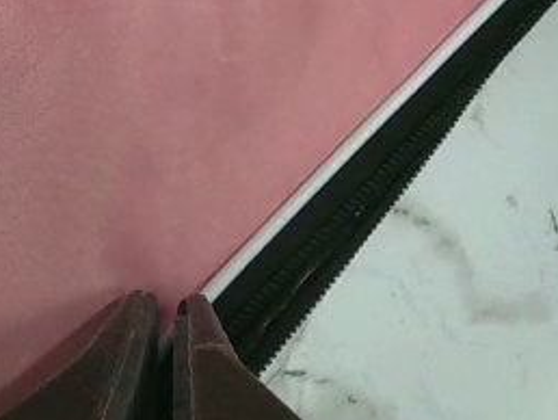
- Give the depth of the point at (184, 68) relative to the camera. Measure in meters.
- Its depth is about 0.148 m.
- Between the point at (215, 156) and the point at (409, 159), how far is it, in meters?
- About 0.049 m.
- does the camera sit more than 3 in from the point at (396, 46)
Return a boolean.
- true
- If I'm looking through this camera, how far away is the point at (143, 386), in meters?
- That's 0.124 m.
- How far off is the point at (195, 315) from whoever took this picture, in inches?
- I'd say 5.3 in.
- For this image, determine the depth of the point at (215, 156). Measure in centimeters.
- That's 15.3 cm.
